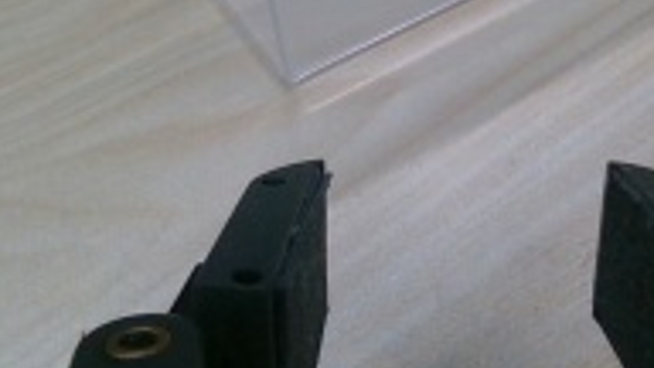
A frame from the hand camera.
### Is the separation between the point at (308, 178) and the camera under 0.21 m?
Yes.

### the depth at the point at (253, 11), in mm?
181 mm.

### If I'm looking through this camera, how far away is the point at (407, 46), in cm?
17.2 cm.

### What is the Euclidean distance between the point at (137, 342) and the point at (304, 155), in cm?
8.8 cm.

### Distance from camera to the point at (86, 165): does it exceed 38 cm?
No.

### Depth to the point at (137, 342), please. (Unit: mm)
74 mm.

